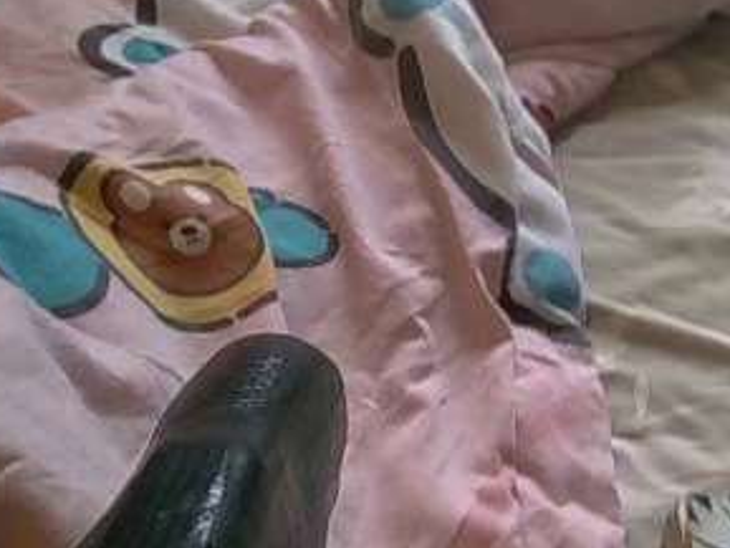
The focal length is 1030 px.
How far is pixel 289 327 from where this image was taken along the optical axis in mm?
363

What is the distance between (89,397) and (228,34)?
0.947ft

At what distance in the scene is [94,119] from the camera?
37.7 cm

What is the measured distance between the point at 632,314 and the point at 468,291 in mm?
80

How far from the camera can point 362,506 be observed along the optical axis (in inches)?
12.88

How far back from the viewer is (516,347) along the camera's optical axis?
1.249 ft

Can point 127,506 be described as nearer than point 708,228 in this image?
Yes

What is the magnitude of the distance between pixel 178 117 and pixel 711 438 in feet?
0.768

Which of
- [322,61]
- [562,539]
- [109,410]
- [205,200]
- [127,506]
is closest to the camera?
[127,506]

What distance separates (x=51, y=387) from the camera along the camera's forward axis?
0.248 m

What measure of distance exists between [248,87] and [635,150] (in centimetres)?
18.6

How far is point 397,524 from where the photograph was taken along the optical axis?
324 mm

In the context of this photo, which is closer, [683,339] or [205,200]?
[205,200]

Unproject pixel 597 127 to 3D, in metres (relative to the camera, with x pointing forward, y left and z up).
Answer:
(0.502, -0.115, 0.072)

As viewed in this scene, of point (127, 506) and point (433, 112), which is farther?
point (433, 112)

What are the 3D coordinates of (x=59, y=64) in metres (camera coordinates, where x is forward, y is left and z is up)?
(0.505, 0.141, 0.096)

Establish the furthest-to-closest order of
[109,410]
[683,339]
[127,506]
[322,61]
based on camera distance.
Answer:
[322,61]
[683,339]
[109,410]
[127,506]

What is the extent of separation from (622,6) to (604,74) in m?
0.036

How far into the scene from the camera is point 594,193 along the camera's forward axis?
0.468 m

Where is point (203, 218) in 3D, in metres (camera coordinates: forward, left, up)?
(0.357, 0.054, 0.018)

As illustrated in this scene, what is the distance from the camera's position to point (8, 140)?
339 millimetres

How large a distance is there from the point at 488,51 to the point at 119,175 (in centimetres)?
16.9

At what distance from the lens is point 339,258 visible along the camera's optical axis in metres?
0.386
